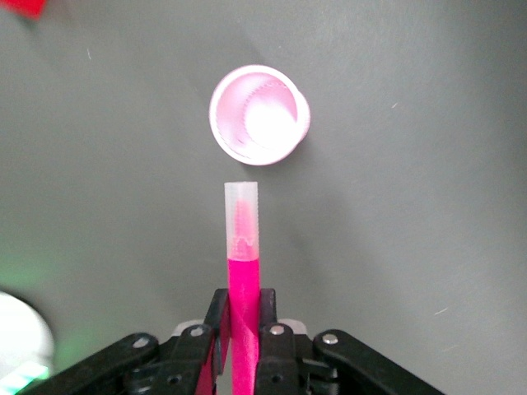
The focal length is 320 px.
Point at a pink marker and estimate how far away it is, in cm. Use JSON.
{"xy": [240, 193], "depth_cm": 15.1}
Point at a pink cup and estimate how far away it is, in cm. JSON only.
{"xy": [258, 111], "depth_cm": 38.8}
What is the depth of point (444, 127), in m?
0.35
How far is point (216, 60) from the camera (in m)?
0.39
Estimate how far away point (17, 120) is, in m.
0.47
